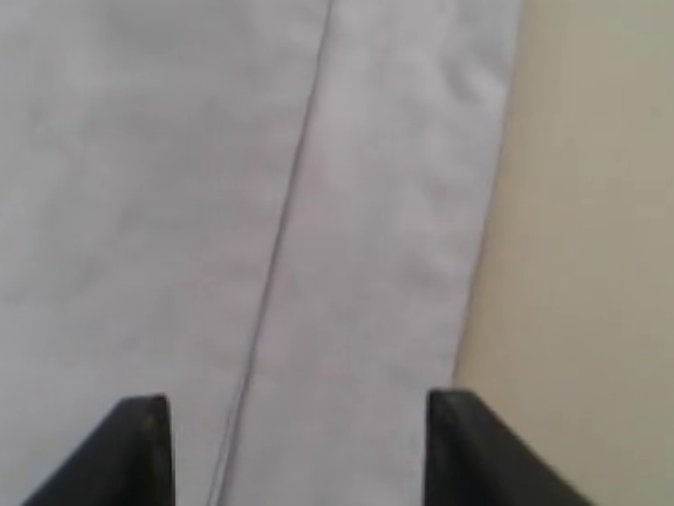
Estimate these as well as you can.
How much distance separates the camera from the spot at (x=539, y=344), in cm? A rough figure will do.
21 cm, roughly.
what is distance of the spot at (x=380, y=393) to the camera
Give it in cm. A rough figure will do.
Estimated at 22 cm.
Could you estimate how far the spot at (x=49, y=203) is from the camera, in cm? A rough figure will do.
The depth is 23 cm.
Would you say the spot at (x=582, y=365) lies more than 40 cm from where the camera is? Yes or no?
no
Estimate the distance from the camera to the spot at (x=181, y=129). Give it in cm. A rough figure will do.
The spot at (x=181, y=129) sits about 22 cm away.
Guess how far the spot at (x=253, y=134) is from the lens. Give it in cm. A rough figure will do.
Its depth is about 22 cm.
